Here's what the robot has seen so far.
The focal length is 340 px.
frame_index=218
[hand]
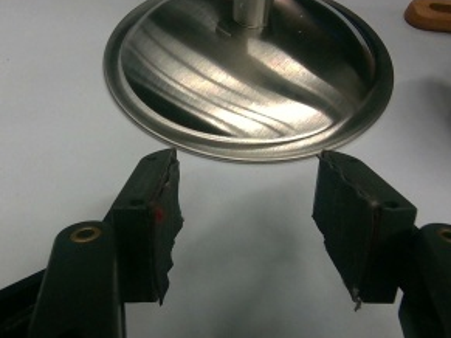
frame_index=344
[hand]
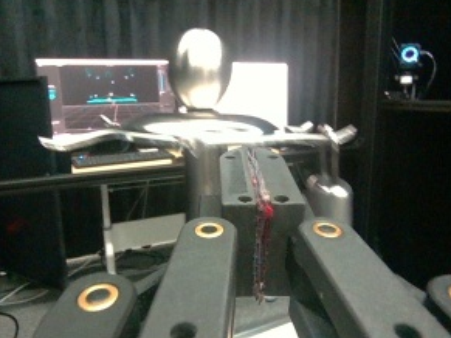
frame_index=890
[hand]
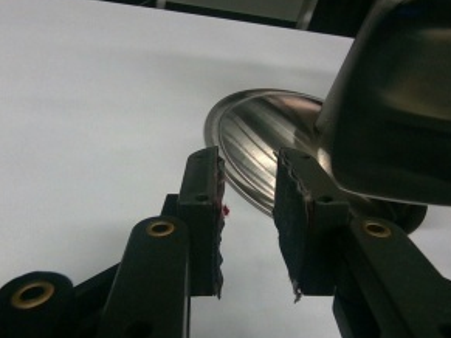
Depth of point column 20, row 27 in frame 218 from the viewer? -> 18.9 cm.
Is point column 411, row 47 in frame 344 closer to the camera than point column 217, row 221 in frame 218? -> No.
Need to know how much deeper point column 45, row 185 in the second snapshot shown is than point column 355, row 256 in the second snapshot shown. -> 91.2 cm.
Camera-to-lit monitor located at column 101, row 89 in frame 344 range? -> 148.2 cm.
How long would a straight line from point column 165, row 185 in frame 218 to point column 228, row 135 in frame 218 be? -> 6.6 cm.
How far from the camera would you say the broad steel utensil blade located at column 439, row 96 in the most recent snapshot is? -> 14.9 cm.
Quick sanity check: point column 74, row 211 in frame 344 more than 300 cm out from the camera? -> No.
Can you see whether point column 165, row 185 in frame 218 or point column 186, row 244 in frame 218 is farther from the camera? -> Point column 186, row 244 in frame 218.
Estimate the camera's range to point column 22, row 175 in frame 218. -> 13.1 cm.
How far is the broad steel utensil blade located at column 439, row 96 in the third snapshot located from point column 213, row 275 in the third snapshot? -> 13.4 cm.
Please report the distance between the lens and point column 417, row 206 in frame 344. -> 142.3 cm.
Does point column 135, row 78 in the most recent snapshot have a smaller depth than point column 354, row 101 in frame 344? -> Yes.
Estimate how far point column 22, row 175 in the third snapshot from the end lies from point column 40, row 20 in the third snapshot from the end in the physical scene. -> 11.3 cm.
